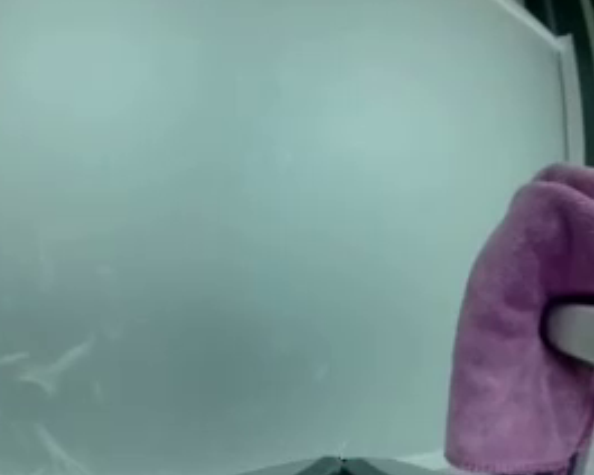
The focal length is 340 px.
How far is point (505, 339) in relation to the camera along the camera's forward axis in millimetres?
126

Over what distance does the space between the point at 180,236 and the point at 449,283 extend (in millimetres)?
490

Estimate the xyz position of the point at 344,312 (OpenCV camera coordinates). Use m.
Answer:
(0.076, 0.122, 0.535)

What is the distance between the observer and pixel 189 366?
1.474ft

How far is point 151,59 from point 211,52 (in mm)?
93

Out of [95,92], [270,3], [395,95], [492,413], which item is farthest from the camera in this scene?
[395,95]

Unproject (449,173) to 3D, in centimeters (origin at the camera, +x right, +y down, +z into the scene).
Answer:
(30.2, -13.5, 64.3)

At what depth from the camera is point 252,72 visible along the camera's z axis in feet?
1.75

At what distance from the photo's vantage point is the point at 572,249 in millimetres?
115

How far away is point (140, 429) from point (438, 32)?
0.95 metres

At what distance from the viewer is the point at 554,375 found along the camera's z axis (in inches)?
4.74

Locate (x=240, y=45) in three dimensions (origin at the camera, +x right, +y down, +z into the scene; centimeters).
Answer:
(-9.4, -31.5, 53.3)

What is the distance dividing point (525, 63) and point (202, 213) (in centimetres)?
94.0

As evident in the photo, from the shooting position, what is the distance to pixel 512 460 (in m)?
0.11

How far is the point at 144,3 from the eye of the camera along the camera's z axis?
49.0cm

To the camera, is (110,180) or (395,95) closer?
(110,180)

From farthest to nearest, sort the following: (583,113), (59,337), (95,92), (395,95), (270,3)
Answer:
(583,113) > (395,95) > (270,3) > (95,92) > (59,337)

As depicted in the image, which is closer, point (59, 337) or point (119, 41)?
point (59, 337)

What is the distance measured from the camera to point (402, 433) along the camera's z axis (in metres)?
0.55

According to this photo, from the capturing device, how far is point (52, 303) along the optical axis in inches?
15.89

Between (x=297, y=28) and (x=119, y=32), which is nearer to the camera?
(x=119, y=32)

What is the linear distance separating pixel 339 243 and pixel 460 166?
32.9cm

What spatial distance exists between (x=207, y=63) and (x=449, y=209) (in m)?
0.50
